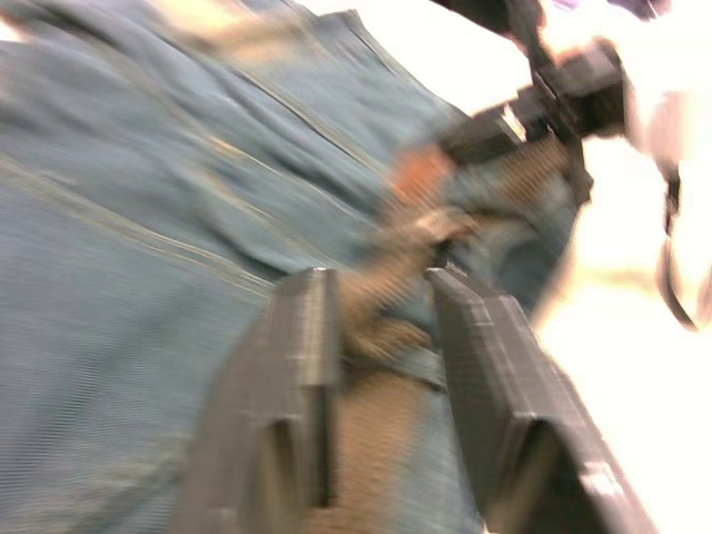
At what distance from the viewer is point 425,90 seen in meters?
0.426

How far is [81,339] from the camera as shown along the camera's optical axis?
173mm

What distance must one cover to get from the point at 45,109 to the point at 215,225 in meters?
0.113

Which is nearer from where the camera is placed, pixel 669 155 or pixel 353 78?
pixel 669 155

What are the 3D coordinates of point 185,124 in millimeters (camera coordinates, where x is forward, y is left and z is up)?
(274, 104, 88)

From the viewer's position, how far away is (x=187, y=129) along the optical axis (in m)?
0.271

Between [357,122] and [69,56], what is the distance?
0.193m

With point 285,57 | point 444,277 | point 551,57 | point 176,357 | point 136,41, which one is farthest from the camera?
point 285,57

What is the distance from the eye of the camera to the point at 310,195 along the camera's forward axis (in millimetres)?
266

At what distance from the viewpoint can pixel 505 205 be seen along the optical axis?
0.808 ft

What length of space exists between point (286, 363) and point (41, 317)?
0.156 meters

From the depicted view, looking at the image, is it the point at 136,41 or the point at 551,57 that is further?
the point at 136,41

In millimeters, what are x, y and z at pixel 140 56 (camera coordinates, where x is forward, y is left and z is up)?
(288, 140, 138)

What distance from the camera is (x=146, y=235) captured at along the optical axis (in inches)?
8.42

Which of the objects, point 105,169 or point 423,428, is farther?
point 105,169

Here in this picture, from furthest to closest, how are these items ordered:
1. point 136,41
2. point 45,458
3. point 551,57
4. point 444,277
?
1. point 136,41
2. point 551,57
3. point 45,458
4. point 444,277

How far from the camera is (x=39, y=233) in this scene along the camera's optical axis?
19.6 cm

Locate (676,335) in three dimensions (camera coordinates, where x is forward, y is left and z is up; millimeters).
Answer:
(294, -221, -48)

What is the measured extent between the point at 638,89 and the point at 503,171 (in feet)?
0.238

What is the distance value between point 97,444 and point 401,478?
109 millimetres

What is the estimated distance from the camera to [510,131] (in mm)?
228

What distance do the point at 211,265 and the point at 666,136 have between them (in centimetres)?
22.8

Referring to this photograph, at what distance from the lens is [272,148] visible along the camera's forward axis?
0.936 feet
